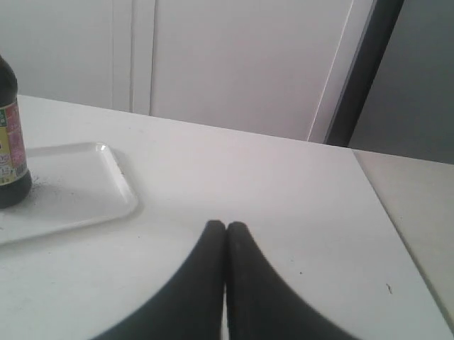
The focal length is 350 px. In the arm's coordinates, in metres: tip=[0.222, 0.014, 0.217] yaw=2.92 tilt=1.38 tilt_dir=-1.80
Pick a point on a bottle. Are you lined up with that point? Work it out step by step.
Bottle: at (10, 151)
Going straight down, the gripper lands: below the image
Error right in the image: about -0.231 m
Error up in the image: about 0.262 m
Image right, in the arm's axes = (cos(yaw), sin(yaw)) = (cos(2.92), sin(2.92)) = (-0.976, 0.220)
Image up, in the arm's axes = (-sin(yaw), cos(yaw)) = (-0.220, -0.976)
Move = error right * image right + error up * image up = -0.231 * (-0.976, 0.220) + 0.262 * (-0.220, -0.976) = (0.168, -0.307) m
Target = tip + move = (0.222, 0.014) + (0.168, -0.307) = (0.390, -0.293) m
Distance to move = sqrt(0.168^2 + (-0.307)^2) = 0.350 m
Lined up (within 0.02 m)? 0.350 >= 0.02, so no
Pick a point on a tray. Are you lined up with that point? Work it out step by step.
Tray: at (79, 187)
Going straight down, the gripper lands: below the image
Error right in the image: about -0.180 m
Error up in the image: about 0.308 m
Image right, in the arm's axes = (cos(yaw), sin(yaw)) = (cos(2.92), sin(2.92)) = (-0.976, 0.220)
Image up, in the arm's axes = (-sin(yaw), cos(yaw)) = (-0.220, -0.976)
Move = error right * image right + error up * image up = -0.180 * (-0.976, 0.220) + 0.308 * (-0.220, -0.976) = (0.108, -0.340) m
Target = tip + move = (0.222, 0.014) + (0.108, -0.340) = (0.330, -0.326) m
Distance to move = sqrt(0.108^2 + (-0.340)^2) = 0.357 m
Lined up (within 0.02 m)? 0.357 >= 0.02, so no
